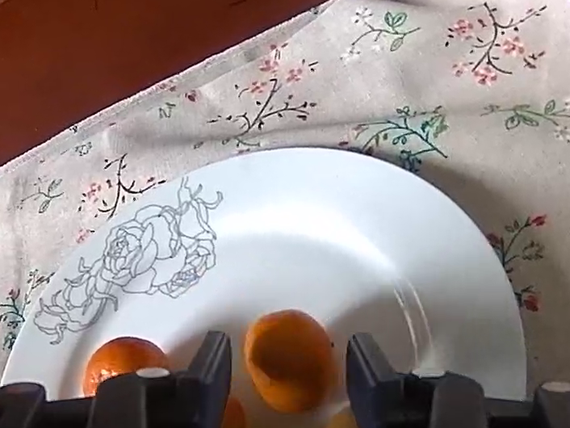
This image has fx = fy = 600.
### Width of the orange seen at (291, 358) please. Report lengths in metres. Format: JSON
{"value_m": 0.028}

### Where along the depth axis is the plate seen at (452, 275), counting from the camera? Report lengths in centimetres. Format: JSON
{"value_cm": 19.4}

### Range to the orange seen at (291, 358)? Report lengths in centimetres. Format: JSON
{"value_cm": 18.0}

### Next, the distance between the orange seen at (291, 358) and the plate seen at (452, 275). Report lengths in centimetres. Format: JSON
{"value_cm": 6.1}

